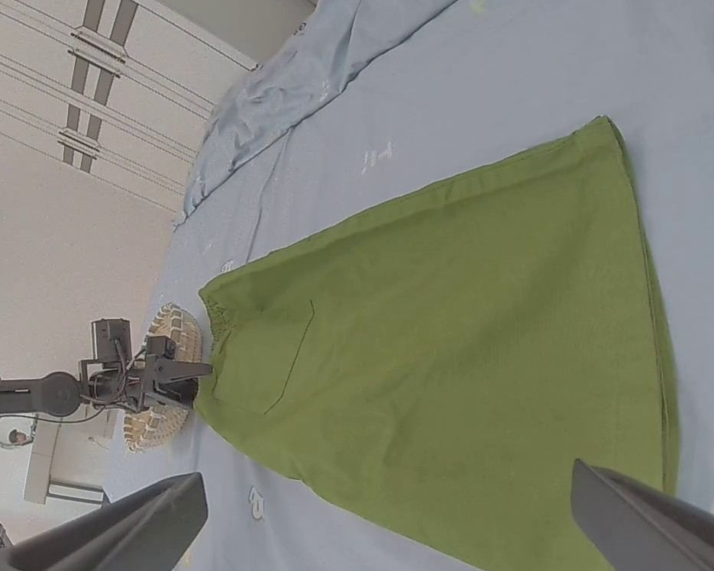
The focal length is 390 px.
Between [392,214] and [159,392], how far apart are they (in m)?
0.389

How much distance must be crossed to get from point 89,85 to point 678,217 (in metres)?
2.014

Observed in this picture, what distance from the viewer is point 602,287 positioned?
0.197m

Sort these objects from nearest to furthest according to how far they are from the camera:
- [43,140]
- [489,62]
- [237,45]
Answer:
1. [489,62]
2. [237,45]
3. [43,140]

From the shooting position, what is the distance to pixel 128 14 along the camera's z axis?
108.5cm

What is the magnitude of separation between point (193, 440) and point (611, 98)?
2.199 ft

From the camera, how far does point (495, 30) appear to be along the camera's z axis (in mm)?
359

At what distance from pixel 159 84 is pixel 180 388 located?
4.603 ft

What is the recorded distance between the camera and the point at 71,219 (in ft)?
7.445

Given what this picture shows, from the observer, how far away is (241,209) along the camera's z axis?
79.7 centimetres

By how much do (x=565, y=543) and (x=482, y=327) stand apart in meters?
0.135

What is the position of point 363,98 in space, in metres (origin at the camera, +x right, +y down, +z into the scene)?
(0.008, -0.266, 0.534)

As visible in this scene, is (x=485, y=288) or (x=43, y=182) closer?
(x=485, y=288)

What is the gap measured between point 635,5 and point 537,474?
0.347 m

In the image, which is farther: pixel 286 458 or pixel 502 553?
pixel 286 458

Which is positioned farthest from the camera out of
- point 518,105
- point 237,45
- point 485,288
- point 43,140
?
point 43,140

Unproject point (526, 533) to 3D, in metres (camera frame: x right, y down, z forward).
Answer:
(0.082, 0.122, 0.165)

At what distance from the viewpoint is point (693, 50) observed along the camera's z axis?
18.5 centimetres

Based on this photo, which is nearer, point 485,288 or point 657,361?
point 657,361

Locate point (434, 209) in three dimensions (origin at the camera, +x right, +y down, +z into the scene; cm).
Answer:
(6.1, -6.0, 30.6)

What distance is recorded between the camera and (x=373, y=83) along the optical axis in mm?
530

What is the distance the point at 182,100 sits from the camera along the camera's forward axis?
148.3cm

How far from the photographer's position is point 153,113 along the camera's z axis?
1576 mm
